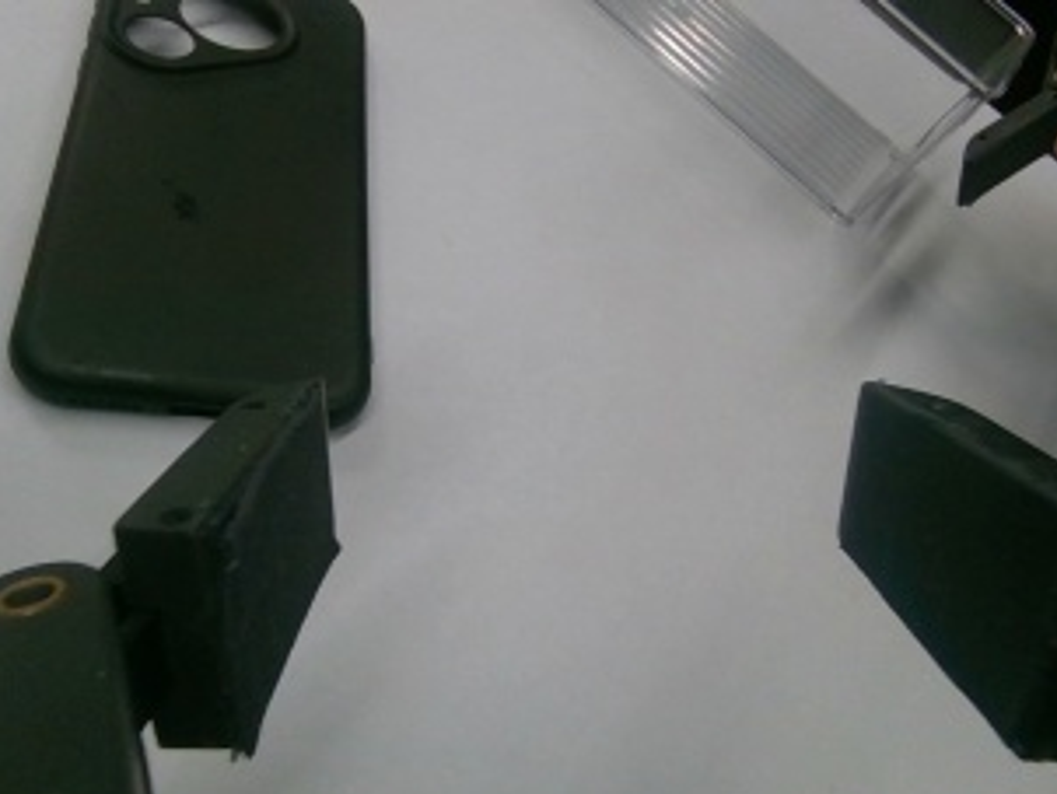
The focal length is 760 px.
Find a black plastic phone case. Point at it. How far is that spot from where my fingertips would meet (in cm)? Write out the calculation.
Where the fingertips would meet: at (578, 433), depth ≈ 11.2 cm
Black plastic phone case: at (194, 295), depth ≈ 17.9 cm
Ahead = object depth - fingertip depth = 17.9 - 11.2 = 6.7 cm
Right of the fingertips ≈ -8.5 cm
Down from the fingertips ≈ -3.1 cm
Distance = √(ahead² + right² + down²) = √(6.7² + (-8.5)² + (-3.1)²) = 11.3 cm
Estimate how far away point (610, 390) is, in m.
0.231
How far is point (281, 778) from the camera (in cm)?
14.8
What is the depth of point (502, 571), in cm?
18.8
